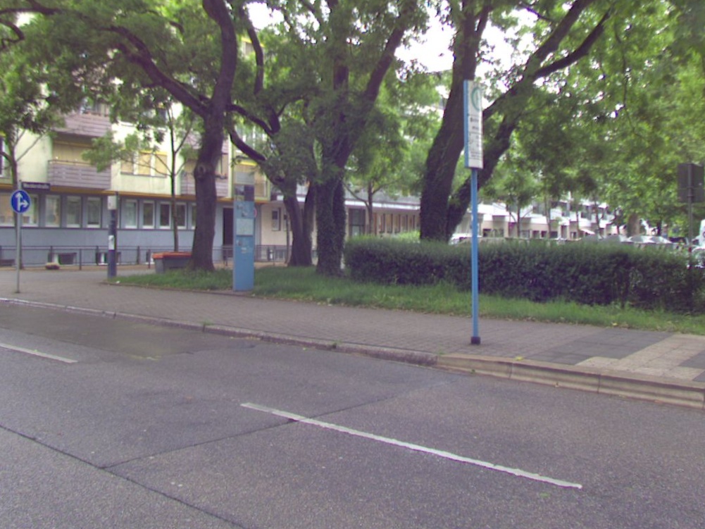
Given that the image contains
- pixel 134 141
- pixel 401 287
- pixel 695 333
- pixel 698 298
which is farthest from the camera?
pixel 134 141

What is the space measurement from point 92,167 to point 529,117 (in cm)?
2110

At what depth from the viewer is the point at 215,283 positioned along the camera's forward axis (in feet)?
58.4

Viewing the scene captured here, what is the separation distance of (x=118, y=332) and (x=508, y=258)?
26.4ft

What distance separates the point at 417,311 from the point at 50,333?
20.7 feet

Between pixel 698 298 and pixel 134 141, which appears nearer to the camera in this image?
pixel 698 298

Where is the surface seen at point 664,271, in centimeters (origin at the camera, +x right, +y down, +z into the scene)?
(572, 10, 1327)

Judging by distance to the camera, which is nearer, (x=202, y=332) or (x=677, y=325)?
(x=677, y=325)

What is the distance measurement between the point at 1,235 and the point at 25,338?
28.6 metres

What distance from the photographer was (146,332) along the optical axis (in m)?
11.6

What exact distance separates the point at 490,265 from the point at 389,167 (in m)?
19.7

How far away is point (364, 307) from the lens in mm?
13833

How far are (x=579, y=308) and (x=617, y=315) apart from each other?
26.7 inches

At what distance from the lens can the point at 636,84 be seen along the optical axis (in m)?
24.2

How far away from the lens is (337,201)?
20.3 meters

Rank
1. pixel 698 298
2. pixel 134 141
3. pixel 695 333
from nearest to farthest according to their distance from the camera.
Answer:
pixel 695 333
pixel 698 298
pixel 134 141

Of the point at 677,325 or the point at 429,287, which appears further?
the point at 429,287

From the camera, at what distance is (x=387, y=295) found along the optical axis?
1444 cm

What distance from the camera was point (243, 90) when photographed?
80.3 feet

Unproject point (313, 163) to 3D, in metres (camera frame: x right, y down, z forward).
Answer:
(-1.03, -2.53, 17.94)

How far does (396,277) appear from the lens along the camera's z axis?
55.3ft

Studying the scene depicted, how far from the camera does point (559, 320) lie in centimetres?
1147

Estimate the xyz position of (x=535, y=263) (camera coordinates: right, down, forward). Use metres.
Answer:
(3.72, -0.04, 14.60)
